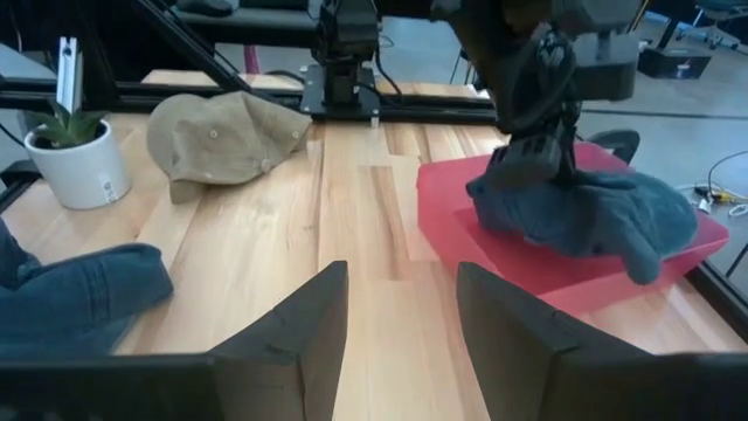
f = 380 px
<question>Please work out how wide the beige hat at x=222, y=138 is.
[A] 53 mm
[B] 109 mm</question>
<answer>B</answer>
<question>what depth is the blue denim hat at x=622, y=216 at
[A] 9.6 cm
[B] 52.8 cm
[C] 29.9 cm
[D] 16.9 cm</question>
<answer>C</answer>
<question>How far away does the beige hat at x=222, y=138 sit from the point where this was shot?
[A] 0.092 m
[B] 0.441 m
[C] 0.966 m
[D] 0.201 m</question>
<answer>B</answer>
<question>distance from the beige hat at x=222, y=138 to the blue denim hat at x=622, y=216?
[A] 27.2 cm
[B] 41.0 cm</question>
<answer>B</answer>
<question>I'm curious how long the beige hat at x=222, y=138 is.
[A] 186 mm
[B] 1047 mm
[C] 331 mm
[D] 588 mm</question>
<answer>A</answer>
